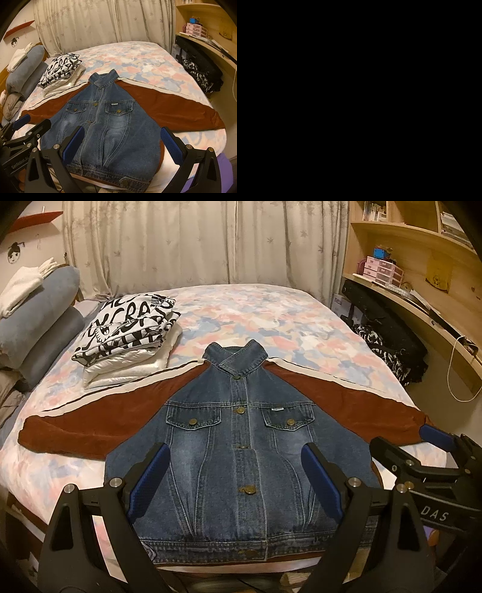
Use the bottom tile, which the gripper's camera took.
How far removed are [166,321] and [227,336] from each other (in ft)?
0.768

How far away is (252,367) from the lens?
19.49 inches

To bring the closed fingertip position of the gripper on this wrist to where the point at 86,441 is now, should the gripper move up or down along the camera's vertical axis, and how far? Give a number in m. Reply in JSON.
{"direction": "down", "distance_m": 0.068}

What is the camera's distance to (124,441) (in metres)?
0.308

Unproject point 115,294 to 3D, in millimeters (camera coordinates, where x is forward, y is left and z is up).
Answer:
(1218, 1071, 858)

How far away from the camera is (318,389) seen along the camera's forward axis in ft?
1.475

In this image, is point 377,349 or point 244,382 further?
point 377,349

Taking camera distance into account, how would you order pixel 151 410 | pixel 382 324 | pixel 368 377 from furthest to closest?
pixel 382 324 → pixel 368 377 → pixel 151 410

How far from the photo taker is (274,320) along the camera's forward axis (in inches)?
31.21

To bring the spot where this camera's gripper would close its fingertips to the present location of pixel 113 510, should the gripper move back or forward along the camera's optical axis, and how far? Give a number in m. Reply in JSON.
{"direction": "back", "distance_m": 0.078}

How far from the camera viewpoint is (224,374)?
470mm

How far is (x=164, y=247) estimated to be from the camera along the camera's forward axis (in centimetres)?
103.8

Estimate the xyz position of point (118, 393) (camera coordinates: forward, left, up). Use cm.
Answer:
(40.3, 29.9, -0.2)

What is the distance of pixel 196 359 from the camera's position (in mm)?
529

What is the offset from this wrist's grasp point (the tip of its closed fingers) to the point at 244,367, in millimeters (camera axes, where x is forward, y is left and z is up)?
(361, -19, 100)

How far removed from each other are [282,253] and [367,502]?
1.701 meters

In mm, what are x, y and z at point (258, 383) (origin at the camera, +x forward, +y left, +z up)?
(456, -52, 21)

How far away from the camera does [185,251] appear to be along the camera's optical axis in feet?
3.619

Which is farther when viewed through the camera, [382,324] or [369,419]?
[382,324]

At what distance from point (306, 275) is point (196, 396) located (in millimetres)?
1479

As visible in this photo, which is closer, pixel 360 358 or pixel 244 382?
pixel 244 382

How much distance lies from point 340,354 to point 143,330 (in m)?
0.659

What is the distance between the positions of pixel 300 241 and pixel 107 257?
162.2cm

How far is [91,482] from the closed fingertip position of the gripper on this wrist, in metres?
0.307

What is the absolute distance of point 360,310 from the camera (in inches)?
44.03

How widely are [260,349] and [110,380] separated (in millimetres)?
450

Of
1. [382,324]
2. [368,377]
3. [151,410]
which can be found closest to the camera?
[151,410]
